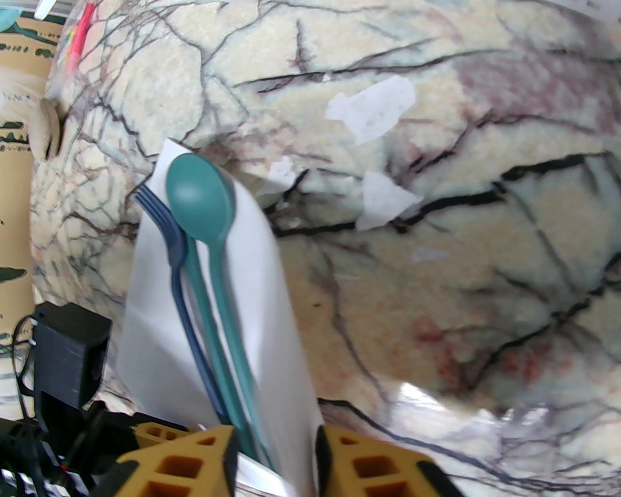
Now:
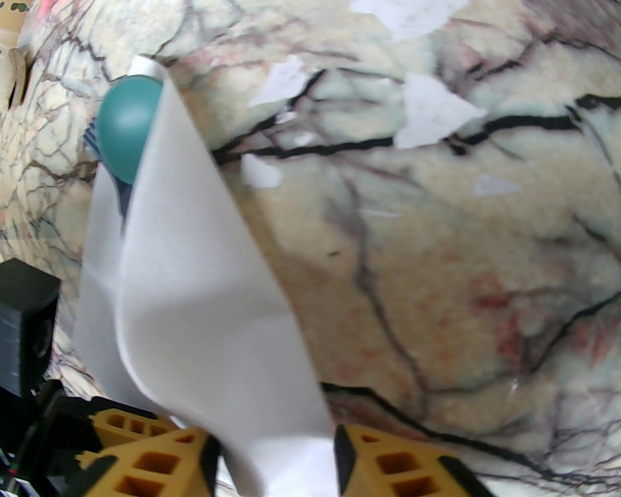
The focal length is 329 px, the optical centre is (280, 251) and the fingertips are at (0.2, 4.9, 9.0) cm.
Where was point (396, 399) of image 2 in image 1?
[367, 410]
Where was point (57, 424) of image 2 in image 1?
[103, 433]
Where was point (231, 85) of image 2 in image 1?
[243, 177]
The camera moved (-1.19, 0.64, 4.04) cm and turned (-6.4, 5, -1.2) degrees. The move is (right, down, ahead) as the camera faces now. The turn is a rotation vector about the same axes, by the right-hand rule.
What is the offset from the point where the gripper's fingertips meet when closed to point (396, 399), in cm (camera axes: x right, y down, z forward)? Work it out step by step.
Match in image 1: (367, 410)
Lens distortion: small
Corrected for the turn = (367, 410) rotated by (6.4, -5, 1.2) degrees = (331, 366)
Shift in x = 331 - 396 = -65 px
Pixels from centre = 331 - 280 = 51 px
Depth = (focal length * move right - pixels from centre * move ahead) / shift = (329 * (-1.19) - 51 * 4.04) / (-65) = (-391.51 - 206.04) / (-65) = -597.55 / (-65) = 9.2 cm
Right of the camera: about 3.8 cm
Down from the camera: about 4.8 cm
From the fingertips = (right, down, depth) - fingertips = (3.8, 4.8, 9.2) - (0.2, 4.9, 9.0) = (3.6, -0.1, 0.2) cm
Would closing now pinch that exact spot? maybe
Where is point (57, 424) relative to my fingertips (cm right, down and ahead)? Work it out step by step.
Match in image 1: (103, 433)
Lens distortion: small
Corrected for the turn = (103, 433) rotated by (6.4, -5, 1.2) degrees = (72, 392)
Shift in y = 392 - 424 = -32 px
Pixels from centre = 392 - 251 = 141 px
Depth = (focal length * move down - pixels from centre * move ahead) / shift = (329 * 0.64 - 141 * 4.04) / (-32) = (210.56 - 569.64) / (-32) = -359.08 / (-32) = 11.2 cm
Right of the camera: about -11.1 cm
Down from the camera: about 8.6 cm
From the fingertips = (right, down, depth) - fingertips = (-11.1, 8.6, 11.2) - (0.2, 4.9, 9.0) = (-11.3, 3.7, 2.2) cm
Would closing now pinch that exact spot? no
